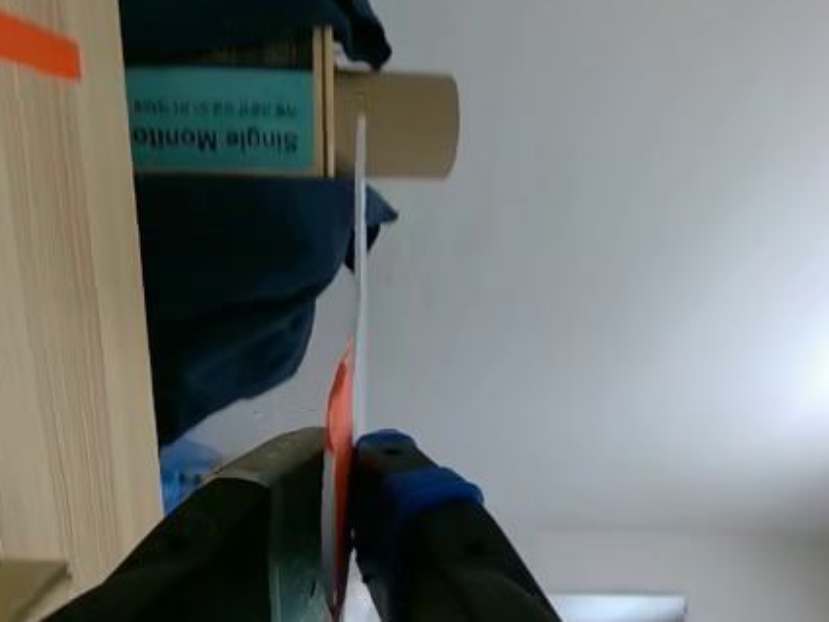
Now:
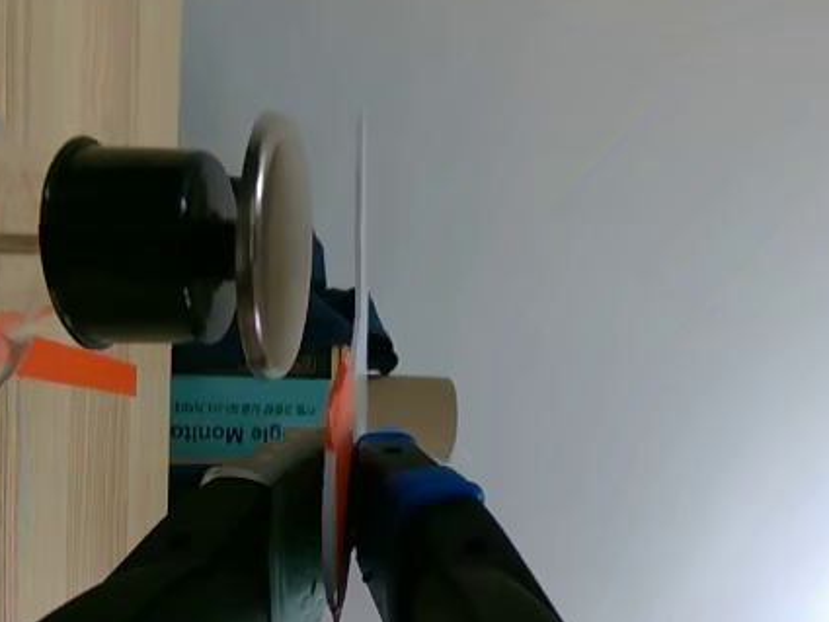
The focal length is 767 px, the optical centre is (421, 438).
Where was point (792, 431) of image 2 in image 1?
[825, 151]
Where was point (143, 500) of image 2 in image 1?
[107, 217]
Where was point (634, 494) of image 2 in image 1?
[646, 222]
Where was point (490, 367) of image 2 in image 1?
[496, 74]
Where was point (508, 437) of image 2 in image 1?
[513, 159]
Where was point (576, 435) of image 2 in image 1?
[588, 156]
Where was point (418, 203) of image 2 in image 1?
out of view
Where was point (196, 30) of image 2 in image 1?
out of view
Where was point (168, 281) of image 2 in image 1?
moved
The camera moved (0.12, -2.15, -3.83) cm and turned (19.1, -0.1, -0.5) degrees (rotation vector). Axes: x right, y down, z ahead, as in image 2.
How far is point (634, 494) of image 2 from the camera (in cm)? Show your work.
Match in image 1: (646, 222)
Lens distortion: small
Without the rotation = (646, 222) rotated by (-19.1, 0.1, 0.5) degrees = (640, 485)
Parallax in y = 485 - 494 = -9 px, too small to triangulate
Depth ~ 143.1 cm
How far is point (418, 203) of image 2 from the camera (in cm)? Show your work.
Match in image 1: out of view, so can't triangulate
Depth ~ 106.6 cm
